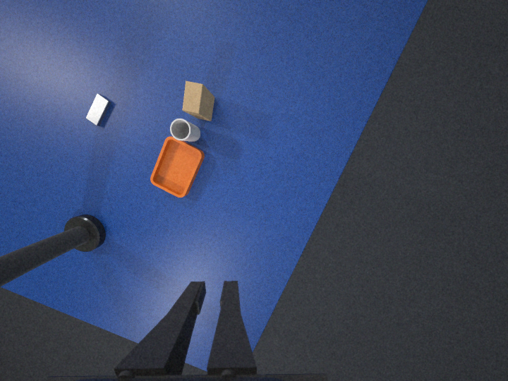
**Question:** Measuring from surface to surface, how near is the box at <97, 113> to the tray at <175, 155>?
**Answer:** 0.15 metres

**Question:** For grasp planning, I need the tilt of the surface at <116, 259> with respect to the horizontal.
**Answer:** 0 degrees

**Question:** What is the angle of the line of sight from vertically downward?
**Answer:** 11 degrees

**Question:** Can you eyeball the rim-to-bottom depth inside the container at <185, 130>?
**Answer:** 0.05 metres

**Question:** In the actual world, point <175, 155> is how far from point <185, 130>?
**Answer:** 0.06 metres

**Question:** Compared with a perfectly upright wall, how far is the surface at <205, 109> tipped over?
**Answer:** 0 degrees

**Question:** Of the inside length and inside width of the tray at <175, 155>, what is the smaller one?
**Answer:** 0.07 metres

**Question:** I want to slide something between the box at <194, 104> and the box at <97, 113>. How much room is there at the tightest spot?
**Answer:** 0.19 metres

